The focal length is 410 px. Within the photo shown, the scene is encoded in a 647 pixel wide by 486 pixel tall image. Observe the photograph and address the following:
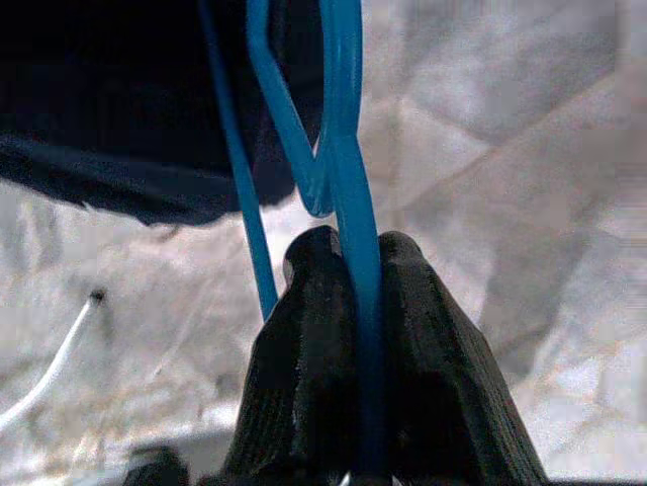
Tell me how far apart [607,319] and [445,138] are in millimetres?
356

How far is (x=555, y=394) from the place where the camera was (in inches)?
23.51

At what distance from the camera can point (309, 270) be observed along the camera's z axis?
7.2 centimetres

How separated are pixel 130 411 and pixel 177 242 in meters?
0.367

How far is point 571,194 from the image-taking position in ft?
1.965

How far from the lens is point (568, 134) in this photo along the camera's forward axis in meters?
0.603

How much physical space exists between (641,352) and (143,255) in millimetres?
895

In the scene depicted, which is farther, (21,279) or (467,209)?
(21,279)

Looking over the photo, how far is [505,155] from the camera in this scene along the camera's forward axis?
2.074ft

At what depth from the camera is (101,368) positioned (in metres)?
0.897

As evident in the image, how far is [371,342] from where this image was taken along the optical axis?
0.067 meters

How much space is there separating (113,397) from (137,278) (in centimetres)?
25.8

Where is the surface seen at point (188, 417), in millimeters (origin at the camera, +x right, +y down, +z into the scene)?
(-264, 348, 802)

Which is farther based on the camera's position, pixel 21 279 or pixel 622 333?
pixel 21 279

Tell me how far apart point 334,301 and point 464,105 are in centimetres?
67.4

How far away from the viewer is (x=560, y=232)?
0.602 meters

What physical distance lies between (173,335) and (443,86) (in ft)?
2.270

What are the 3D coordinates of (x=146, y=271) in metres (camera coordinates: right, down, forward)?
(-0.379, 0.068, 0.875)

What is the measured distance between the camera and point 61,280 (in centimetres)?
97.1

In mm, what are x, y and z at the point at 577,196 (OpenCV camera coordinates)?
(373, -63, 596)

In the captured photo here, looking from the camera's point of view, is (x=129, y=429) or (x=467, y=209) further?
(x=129, y=429)
